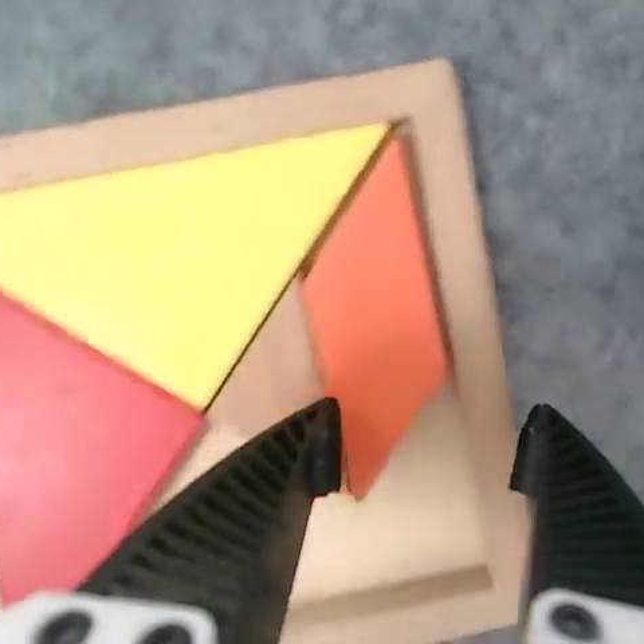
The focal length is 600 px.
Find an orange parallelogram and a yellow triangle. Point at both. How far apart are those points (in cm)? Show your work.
Orange parallelogram: at (376, 336), depth ≈ 12.4 cm
Yellow triangle: at (165, 254), depth ≈ 11.9 cm
Gap across the image ≈ 4.5 cm
Depth gap = 12.4 − 11.9 = 0.5 cm
Straight-line distance = √(gap across the image² + depth gap²) = √(4.5² + 0.5²) = 4.5 cm
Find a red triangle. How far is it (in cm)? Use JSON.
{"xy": [47, 456], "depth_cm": 12.2}
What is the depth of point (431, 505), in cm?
13.9
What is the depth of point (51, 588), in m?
0.125
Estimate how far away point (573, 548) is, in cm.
8.7
